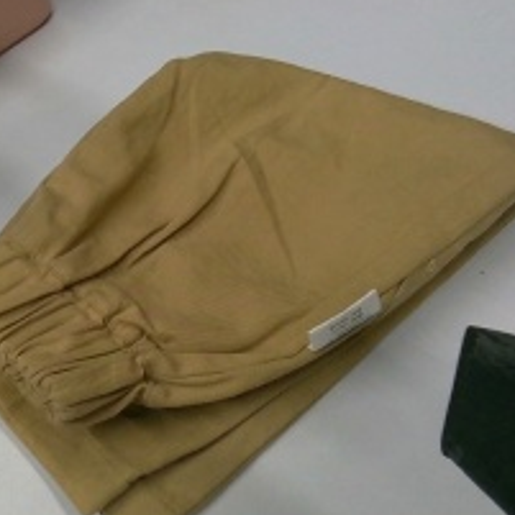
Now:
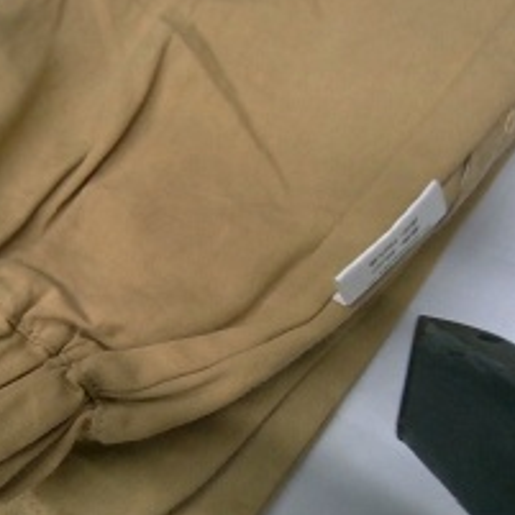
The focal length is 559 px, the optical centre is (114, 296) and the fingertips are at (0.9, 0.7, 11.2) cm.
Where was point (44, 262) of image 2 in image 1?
[129, 288]
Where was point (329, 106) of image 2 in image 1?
[331, 229]
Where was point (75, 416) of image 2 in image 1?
[136, 384]
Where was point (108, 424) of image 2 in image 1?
[156, 393]
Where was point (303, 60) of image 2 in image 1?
[322, 195]
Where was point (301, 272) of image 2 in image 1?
[291, 328]
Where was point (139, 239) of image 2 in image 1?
[193, 286]
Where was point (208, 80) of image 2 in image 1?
[258, 193]
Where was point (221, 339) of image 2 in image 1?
[234, 358]
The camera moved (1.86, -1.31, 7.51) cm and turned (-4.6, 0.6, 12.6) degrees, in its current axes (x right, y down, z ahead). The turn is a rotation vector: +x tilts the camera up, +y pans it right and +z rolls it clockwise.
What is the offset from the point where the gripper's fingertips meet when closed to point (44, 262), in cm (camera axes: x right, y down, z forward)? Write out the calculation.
In image 1: (129, 288)
Lens distortion: small
With the camera's turn undone = (129, 288) rotated by (4.6, -0.6, -12.6) degrees = (116, 241)
Shift in x = 116 - 44 = 72 px
Pixels from centre = 116 - 114 = 2 px
Depth = (focal length × move right - pixels from centre × move ahead) / shift = (559 × 1.86 - 2 × 7.51) / 72 = (1039.74 - 15.02) / 72 = 1024.72 / 72 = 14.2 cm
Right of the camera = (x - centre x) × depth / focal length = (44 - 114) × 14.2 / 559 = -1.8 cm
Down from the camera = (y - centre y) × depth / focal length = (262 - 296) × 14.2 / 559 = -0.9 cm
From the fingertips = (right, down, depth) - fingertips = (-1.8, -0.9, 14.2) - (0.9, 0.7, 11.2) = (-2.7, -1.6, 3.0) cm
Would the fingertips close on that exact spot? no
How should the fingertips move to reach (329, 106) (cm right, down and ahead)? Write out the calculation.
In image 1: (331, 229)
Lens distortion: small
With the camera's turn undone = (331, 229) rotated by (4.6, -0.6, -12.6) degrees = (303, 138)
Shift in y = 138 - 106 = 32 px
Pixels from centre = 138 - 296 = -158 px
Depth = (focal length × move down - pixels from centre × move ahead) / shift = (559 × (-1.31) - (-158) × 7.51) / 32 = (-732.29 - (-1186.58)) / 32 = 454.29 / 32 = 14.2 cm
Right of the camera = (x - centre x) × depth / focal length = (329 - 114) × 14.2 / 559 = 5.5 cm
Down from the camera = (y - centre y) × depth / focal length = (106 - 296) × 14.2 / 559 = -4.8 cm
From the fingertips = (right, down, depth) - fingertips = (5.5, -4.8, 14.2) - (0.9, 0.7, 11.2) = (4.6, -5.5, 3.0) cm
Would the fingertips close on that exact spot? no
